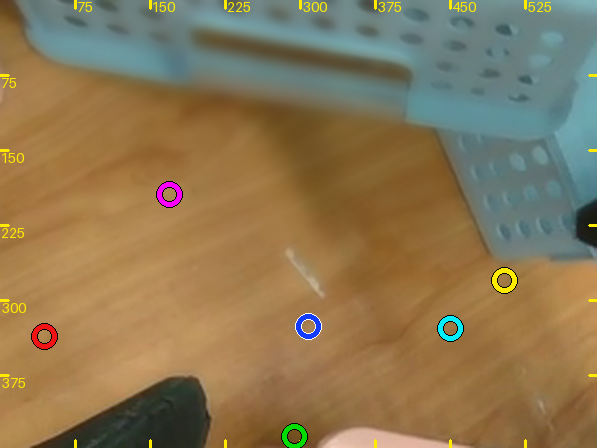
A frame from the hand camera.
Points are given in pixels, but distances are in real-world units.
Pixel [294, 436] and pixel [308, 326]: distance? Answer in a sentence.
A string stretched from pixel [294, 436] to pixel [308, 326] would measure 4.8 cm.
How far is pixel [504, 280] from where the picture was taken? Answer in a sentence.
Along the camera's viewing axis, pixel [504, 280] is 39.9 cm out.
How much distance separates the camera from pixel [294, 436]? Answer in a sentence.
Pixel [294, 436] is at a depth of 34.5 cm.
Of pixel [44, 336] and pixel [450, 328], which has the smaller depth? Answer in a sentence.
Measured from the camera, the closer of pixel [44, 336] and pixel [450, 328] is pixel [44, 336].
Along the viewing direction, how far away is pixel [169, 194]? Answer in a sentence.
In this image, the depth of pixel [169, 194] is roughly 34.0 cm.
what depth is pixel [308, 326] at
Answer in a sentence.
From the viewpoint of this photo, pixel [308, 326] is 35.5 cm away.
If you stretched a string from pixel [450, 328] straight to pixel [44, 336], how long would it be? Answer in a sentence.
Between pixel [450, 328] and pixel [44, 336], the distance is 17.8 cm.
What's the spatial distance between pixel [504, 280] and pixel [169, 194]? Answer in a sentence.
The straight-line distance between pixel [504, 280] and pixel [169, 194] is 16.9 cm.
